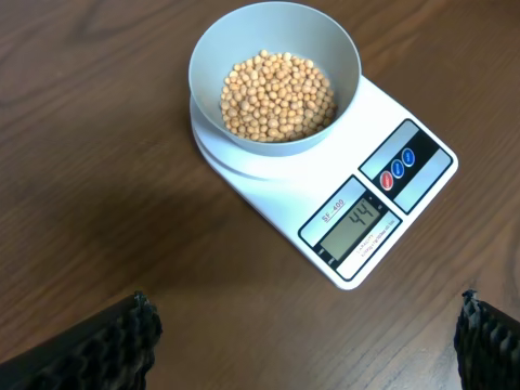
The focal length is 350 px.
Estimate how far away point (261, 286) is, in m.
0.279
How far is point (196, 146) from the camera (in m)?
0.316
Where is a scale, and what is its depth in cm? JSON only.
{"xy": [342, 194], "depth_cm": 28.4}
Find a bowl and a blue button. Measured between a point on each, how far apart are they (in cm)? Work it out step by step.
Bowl: pixel (277, 26), depth: about 27.9 cm
Blue button: pixel (407, 153), depth: about 29.9 cm
Offset across the image: about 14.7 cm
Depth offset = 29.9 - 27.9 = 2.0 cm
Straight-line distance = sqrt(offset across the image^2 + depth offset^2) = sqrt(14.7^2 + 2.0^2) = 14.8 cm
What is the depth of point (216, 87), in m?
0.273
